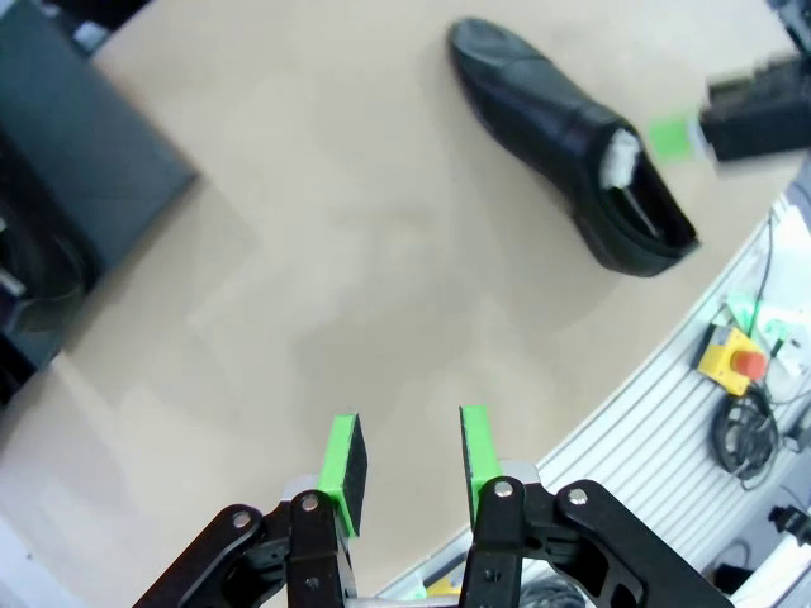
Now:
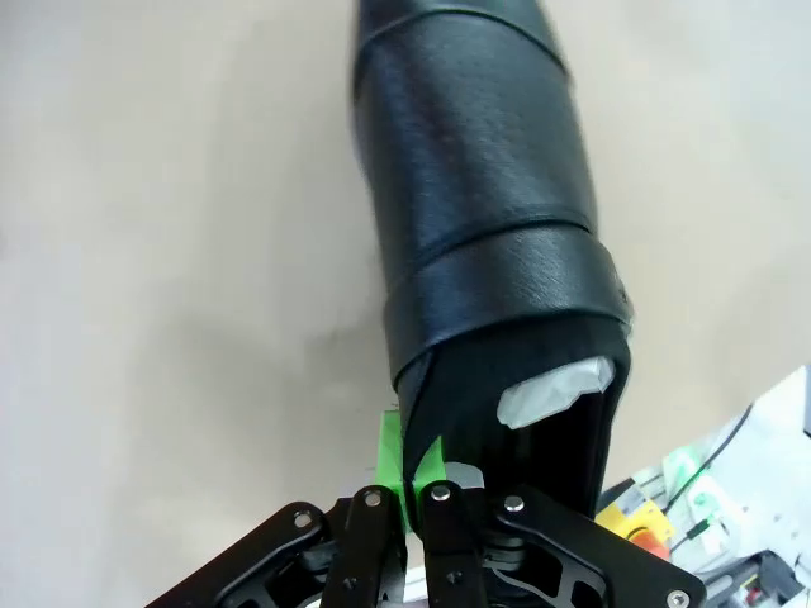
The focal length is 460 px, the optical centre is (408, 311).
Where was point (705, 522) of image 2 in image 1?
[779, 340]
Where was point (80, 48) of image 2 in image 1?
[302, 93]
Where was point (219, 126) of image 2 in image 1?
[428, 124]
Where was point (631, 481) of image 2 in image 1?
[714, 326]
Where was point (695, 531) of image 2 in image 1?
[774, 350]
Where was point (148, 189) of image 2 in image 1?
[391, 171]
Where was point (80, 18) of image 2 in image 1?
[292, 74]
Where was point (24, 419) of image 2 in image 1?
[292, 389]
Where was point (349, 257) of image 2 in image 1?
[524, 181]
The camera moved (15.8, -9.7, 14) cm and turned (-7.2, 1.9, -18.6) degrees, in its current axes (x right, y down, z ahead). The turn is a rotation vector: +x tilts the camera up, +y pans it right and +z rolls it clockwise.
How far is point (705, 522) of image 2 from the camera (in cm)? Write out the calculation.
Same point in image 1: (779, 340)
Lens distortion: too large to triangulate
Depth ≈ 41.6 cm
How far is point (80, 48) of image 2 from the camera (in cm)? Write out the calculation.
Same point in image 1: (302, 93)
Lens distortion: too large to triangulate
Depth ≈ 18.3 cm
